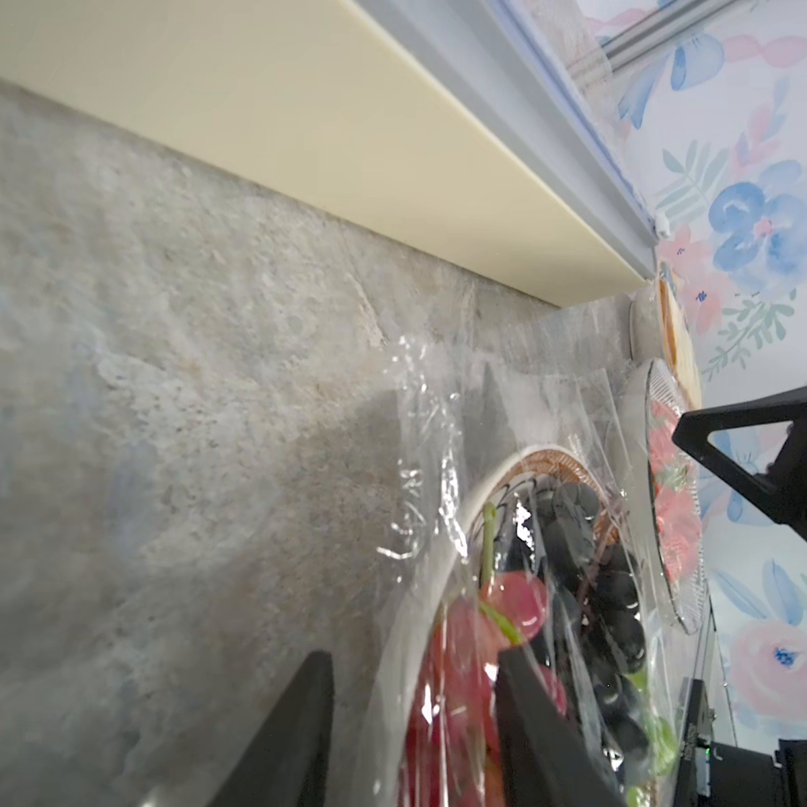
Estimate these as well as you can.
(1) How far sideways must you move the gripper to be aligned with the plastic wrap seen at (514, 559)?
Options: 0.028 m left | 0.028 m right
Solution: 0.028 m right
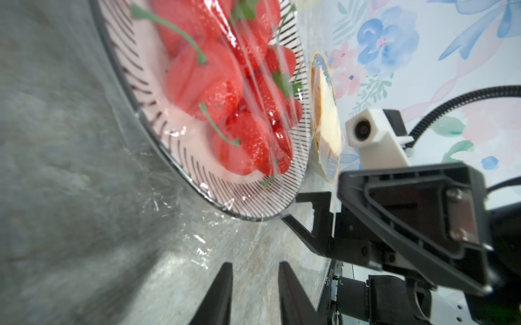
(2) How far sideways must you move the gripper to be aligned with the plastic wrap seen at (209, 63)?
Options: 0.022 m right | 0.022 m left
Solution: 0.022 m left
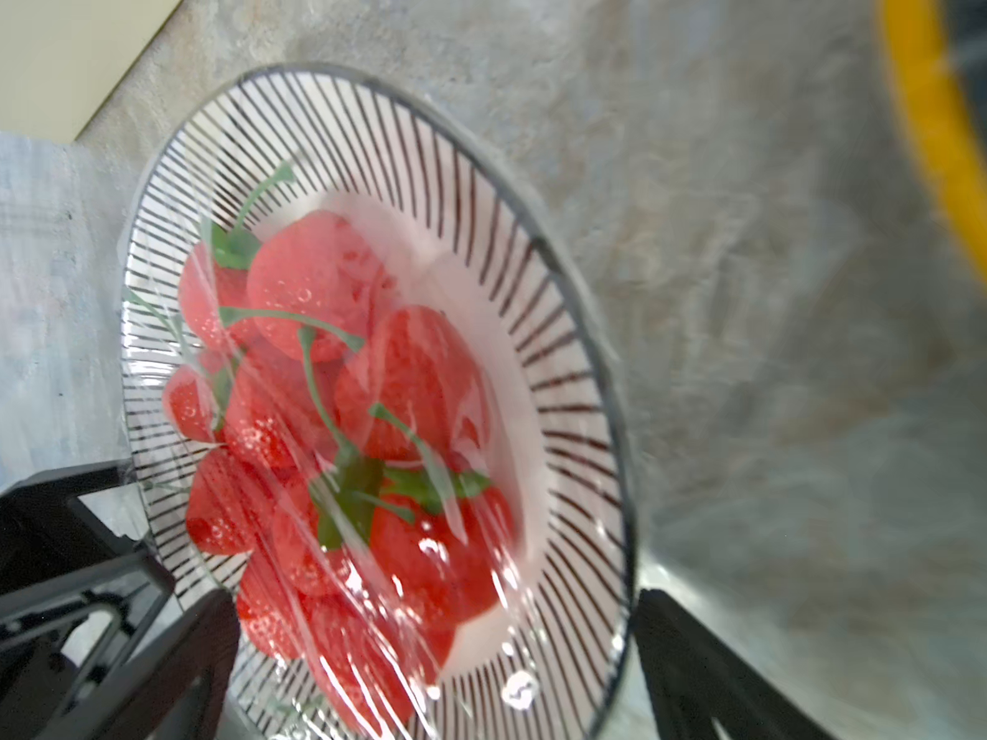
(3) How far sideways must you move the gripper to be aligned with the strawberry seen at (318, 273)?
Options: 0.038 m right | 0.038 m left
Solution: 0.038 m left
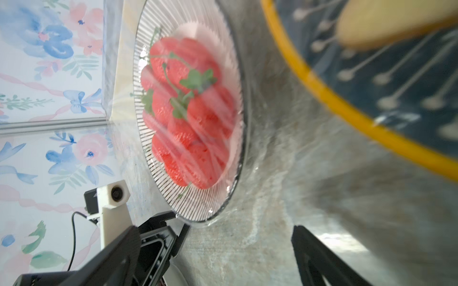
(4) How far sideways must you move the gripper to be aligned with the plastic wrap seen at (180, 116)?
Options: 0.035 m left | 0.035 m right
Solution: 0.035 m left
